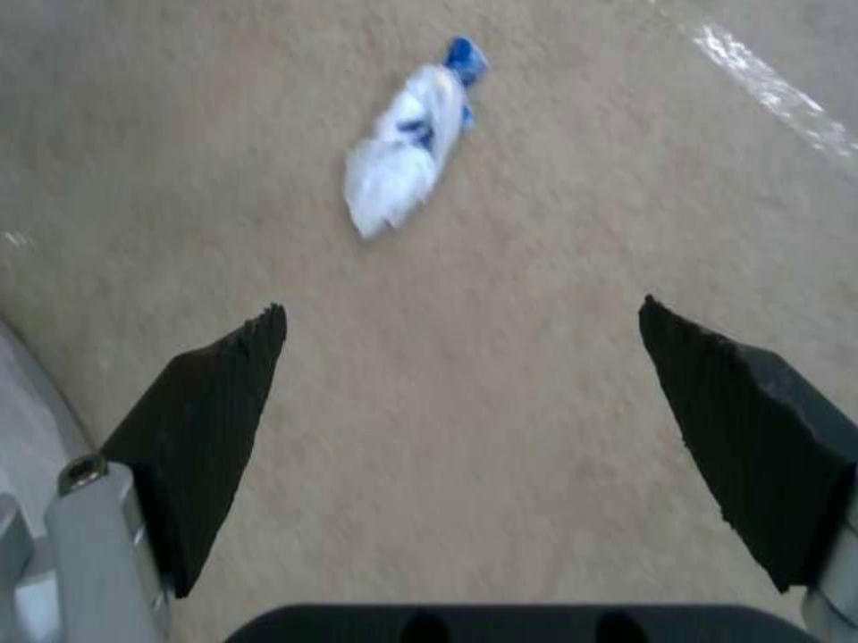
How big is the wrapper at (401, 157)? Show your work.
Real size ≈ 19.8 cm
Edge pixels: (351, 220), (484, 54)
Size in the image = √((484 − 351)² + (220 − 54)²) = 213 px
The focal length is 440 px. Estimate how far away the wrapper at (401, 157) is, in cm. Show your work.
Distance from the camera = focal length × real size ÷ size in the image = 440 × 19.8 ÷ 213 = 40.9 cm
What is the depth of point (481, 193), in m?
0.433
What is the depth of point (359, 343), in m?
0.389
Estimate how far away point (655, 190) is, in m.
0.456
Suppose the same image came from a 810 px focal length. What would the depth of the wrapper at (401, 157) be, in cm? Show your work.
Distance from the camera = focal length × real size ÷ size in the image = 810 × 19.8 ÷ 213 = 75.3 cm
